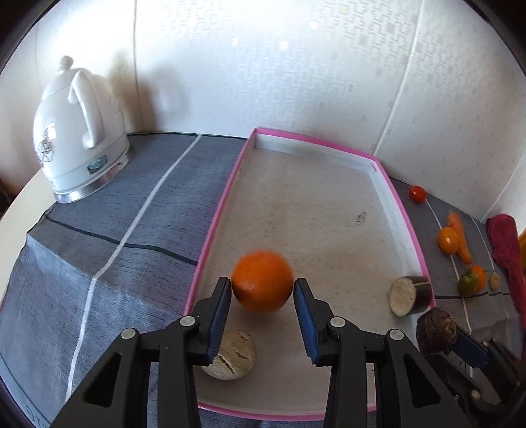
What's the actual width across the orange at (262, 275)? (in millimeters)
35 mm
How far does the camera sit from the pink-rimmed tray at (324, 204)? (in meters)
0.213 m
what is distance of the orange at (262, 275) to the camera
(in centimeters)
10.2 cm
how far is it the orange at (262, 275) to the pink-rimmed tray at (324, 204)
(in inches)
5.5 in
